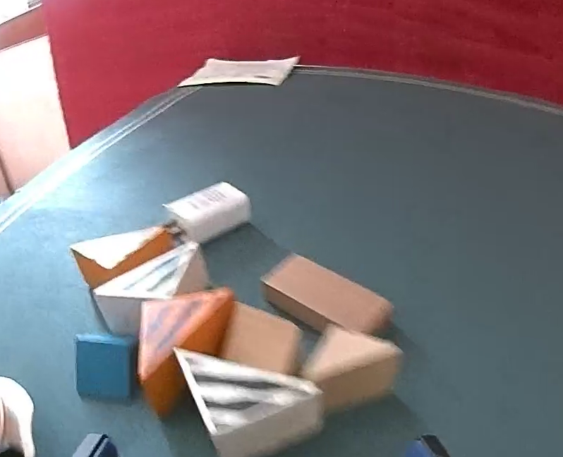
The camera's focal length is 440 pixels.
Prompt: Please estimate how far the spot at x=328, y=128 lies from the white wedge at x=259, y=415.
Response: roughly 312 millimeters

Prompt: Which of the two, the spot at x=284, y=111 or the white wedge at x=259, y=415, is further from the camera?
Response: the spot at x=284, y=111

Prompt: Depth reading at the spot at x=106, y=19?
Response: roughly 719 millimeters

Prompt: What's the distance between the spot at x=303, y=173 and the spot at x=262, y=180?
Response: roughly 31 millimeters

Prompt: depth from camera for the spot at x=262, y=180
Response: roughly 325 millimeters

